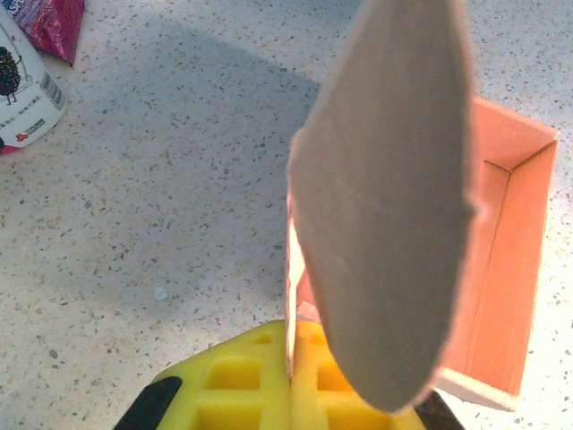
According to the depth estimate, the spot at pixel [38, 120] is 205 millimetres from the camera.
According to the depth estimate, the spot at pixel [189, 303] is 200 millimetres from the camera.
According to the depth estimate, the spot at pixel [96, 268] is 202 millimetres from the camera.
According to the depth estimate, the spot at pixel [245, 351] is 73 millimetres from the camera.
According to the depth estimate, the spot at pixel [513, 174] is 214 millimetres from the camera.
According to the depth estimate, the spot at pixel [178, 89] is 233 millimetres from the camera.
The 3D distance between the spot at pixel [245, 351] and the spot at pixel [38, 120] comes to 209 millimetres.
